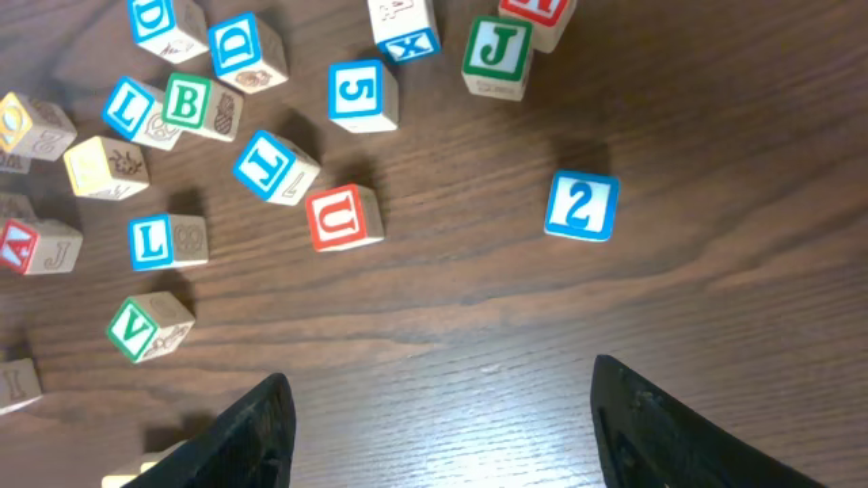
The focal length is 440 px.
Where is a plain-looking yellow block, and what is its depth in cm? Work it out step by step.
Pixel: (106, 170)
Edge pixels: (97, 137), (115, 200)
Apparent span = √((115 - 97)² + (200 - 137)²) = 66 px
Physical span ≈ 4.3 cm
Distance from the camera = focal length × physical span / apparent span = 440 × 4.3 / 66 = 28.7 cm
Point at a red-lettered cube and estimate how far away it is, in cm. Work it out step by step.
Pixel: (345, 221)
Edge pixels: (310, 225), (377, 209)
Apparent span = √((377 - 310)² + (225 - 209)²) = 69 px
Physical span ≈ 3.8 cm
Distance from the camera = focal length × physical span / apparent span = 440 × 3.8 / 69 = 24.2 cm
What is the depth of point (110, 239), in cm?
30.3
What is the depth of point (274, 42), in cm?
26.4
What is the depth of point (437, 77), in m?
0.253
